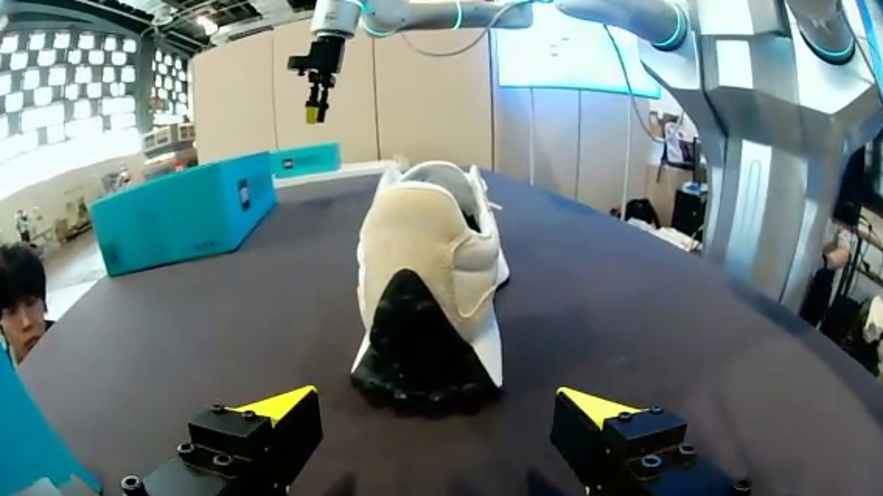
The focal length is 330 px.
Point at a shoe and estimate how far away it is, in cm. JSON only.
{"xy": [432, 265], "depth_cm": 14.7}
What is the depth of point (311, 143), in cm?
216.5
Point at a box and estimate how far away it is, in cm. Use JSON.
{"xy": [195, 213], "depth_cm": 39.5}
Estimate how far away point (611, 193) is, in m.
2.671
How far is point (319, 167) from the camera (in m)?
1.729
